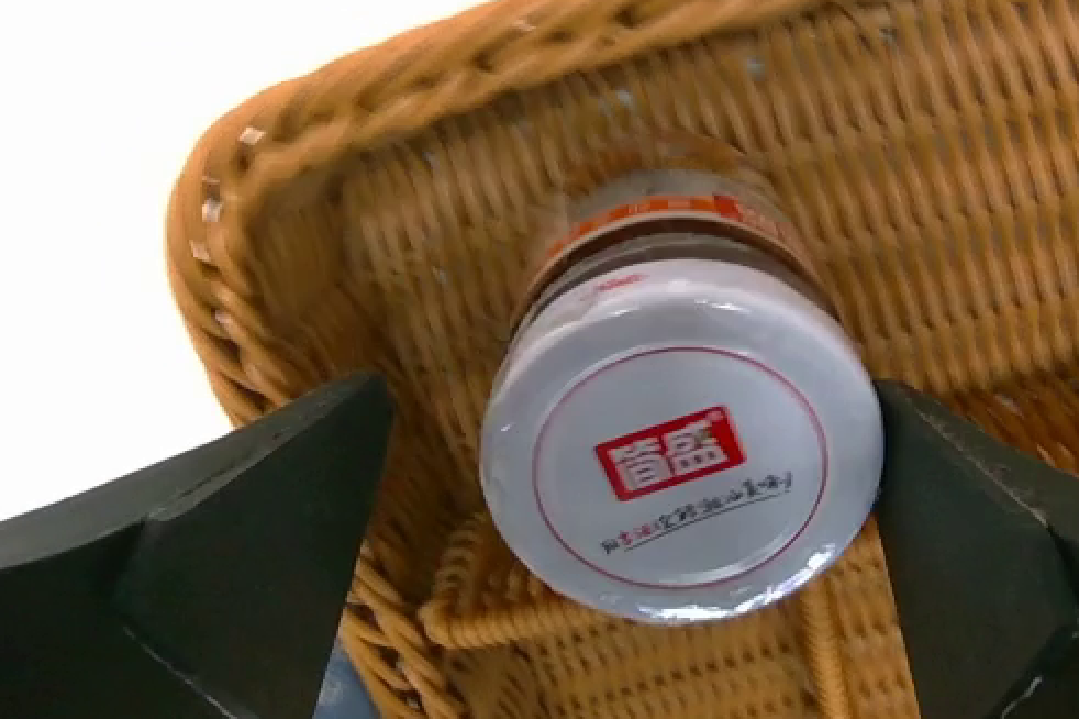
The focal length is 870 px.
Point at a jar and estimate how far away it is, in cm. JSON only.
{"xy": [684, 423], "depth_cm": 12.7}
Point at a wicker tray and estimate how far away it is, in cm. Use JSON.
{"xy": [948, 45], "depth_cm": 20.1}
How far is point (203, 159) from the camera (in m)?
0.16
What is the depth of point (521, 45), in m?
0.15
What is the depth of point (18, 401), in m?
0.24
